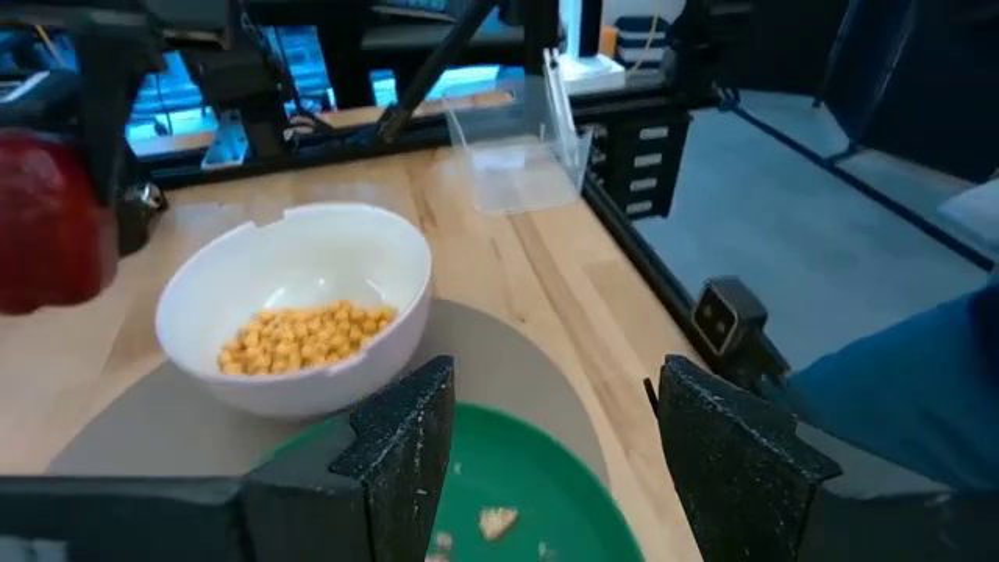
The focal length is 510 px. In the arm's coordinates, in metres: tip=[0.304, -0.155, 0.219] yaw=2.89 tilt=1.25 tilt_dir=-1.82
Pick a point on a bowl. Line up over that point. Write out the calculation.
Bowl: at (341, 250)
Going straight down, the gripper lands: below the image
Error right in the image ≈ -0.147 m
Error up in the image ≈ 0.276 m
Image right, in the arm's axes = (cos(yaw), sin(yaw)) = (cos(2.89), sin(2.89)) = (-0.969, 0.249)
Image up, in the arm's axes = (-sin(yaw), cos(yaw)) = (-0.249, -0.969)
Move = error right × image right + error up × image up = -0.147 × (-0.969, 0.249) + 0.276 × (-0.249, -0.969) = (0.074, -0.304) m
Goal = tip + move = (0.304, -0.155) + (0.074, -0.304) = (0.378, -0.459) m
Length of the move = √(0.074² + (-0.304)²) = 0.313 m
Lined up to begin with (within 0.02 m)? 0.313 ≥ 0.02, so no
